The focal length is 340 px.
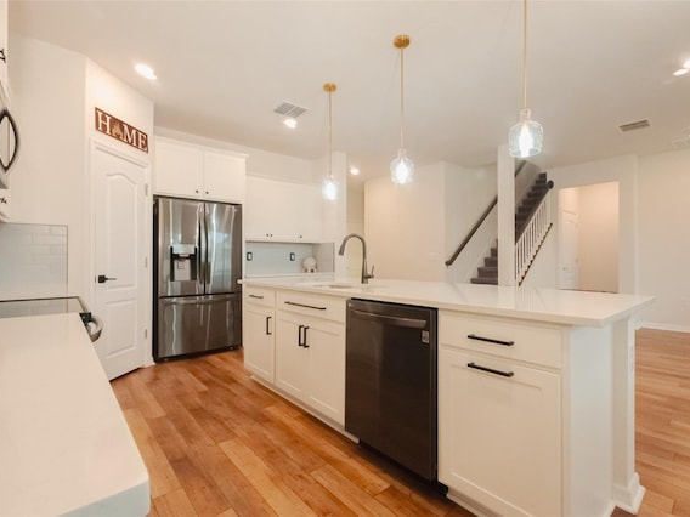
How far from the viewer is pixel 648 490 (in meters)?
1.60

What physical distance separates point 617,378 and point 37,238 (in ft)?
12.8

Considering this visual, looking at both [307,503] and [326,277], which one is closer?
[307,503]

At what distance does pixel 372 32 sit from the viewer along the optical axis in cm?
255

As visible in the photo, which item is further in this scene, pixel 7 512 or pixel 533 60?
pixel 533 60

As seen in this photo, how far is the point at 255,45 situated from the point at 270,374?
263 cm

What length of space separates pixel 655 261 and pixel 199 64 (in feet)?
22.3

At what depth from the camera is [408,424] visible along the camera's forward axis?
1654mm

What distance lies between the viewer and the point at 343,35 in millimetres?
2600

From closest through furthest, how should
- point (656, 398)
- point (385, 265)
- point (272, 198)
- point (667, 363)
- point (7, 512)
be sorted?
point (7, 512), point (656, 398), point (667, 363), point (272, 198), point (385, 265)

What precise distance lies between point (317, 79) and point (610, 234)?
739 centimetres

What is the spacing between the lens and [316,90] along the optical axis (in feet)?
11.3

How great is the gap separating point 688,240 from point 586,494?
576cm

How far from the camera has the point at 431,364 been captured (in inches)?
61.0

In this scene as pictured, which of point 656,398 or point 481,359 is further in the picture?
point 656,398

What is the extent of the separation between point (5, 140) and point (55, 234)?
1951 millimetres

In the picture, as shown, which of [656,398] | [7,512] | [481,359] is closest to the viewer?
[7,512]

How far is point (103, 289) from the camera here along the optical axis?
3.13m

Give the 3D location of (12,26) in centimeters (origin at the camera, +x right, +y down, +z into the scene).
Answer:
(-242, -170, 262)

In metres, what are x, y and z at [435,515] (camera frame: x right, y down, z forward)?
(0.40, 1.13, 1.47)

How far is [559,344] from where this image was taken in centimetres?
117

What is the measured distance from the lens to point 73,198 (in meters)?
2.92

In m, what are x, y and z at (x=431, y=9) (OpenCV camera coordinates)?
(0.60, -1.70, 2.30)
